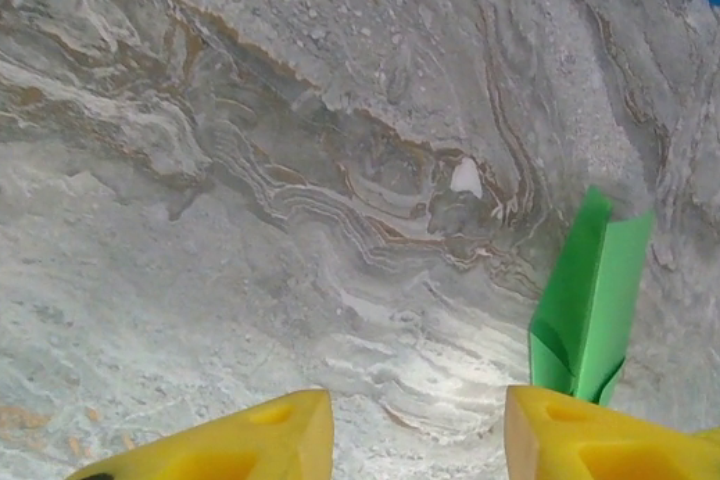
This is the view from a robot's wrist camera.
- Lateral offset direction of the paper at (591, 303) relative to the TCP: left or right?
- Right
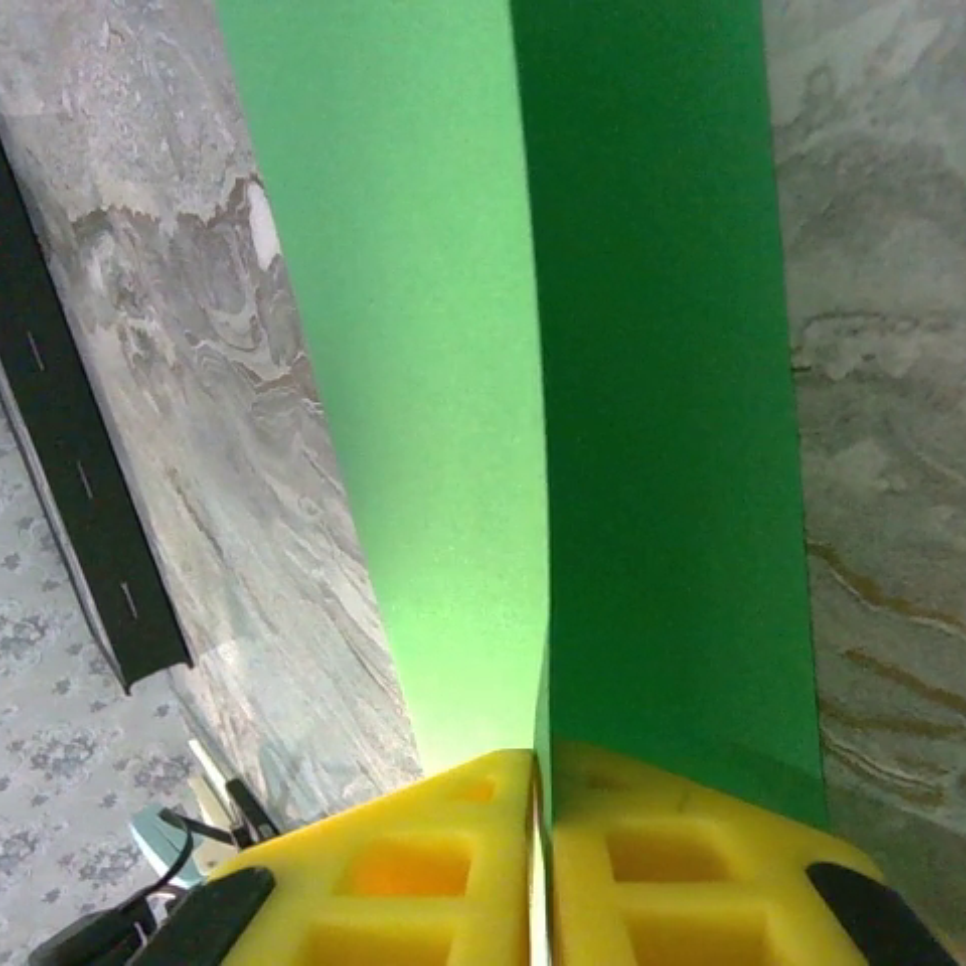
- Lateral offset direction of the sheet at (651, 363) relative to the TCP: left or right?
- Right
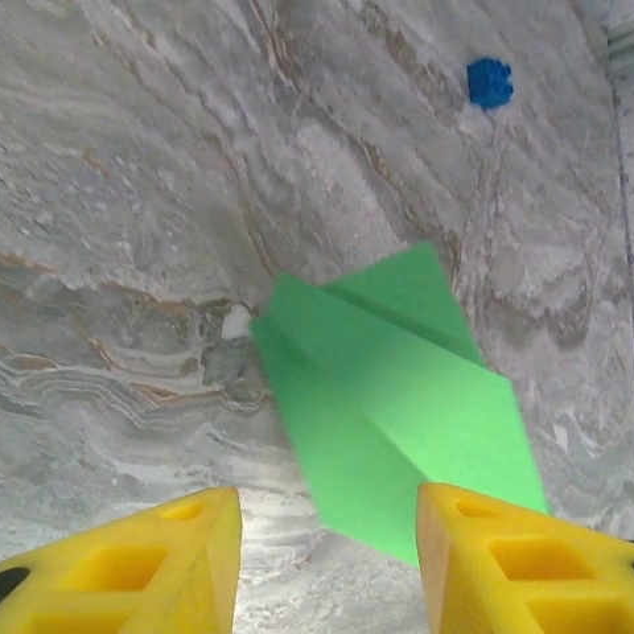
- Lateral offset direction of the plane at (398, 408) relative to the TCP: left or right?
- Right
